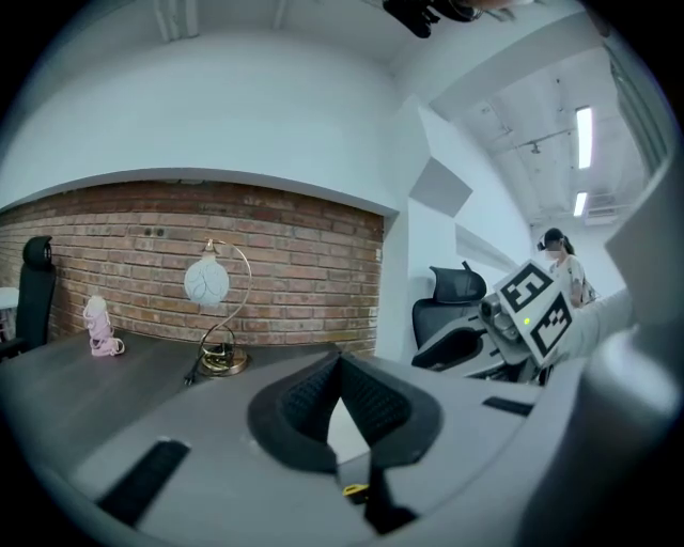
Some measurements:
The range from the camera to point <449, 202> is 752 millimetres.
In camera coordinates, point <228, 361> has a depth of 405 millimetres.
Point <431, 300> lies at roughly 592 millimetres from the camera.
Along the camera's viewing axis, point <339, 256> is 763 millimetres out.
